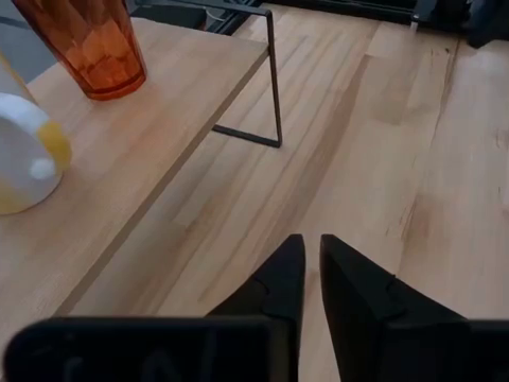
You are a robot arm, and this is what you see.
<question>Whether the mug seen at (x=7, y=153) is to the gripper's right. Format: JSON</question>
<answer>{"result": false}</answer>
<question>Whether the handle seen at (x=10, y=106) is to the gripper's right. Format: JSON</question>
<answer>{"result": false}</answer>
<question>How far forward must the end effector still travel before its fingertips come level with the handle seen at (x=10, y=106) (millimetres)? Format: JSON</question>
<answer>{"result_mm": 81}</answer>
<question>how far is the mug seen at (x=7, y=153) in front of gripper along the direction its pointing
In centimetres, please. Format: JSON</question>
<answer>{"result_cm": 9.5}</answer>
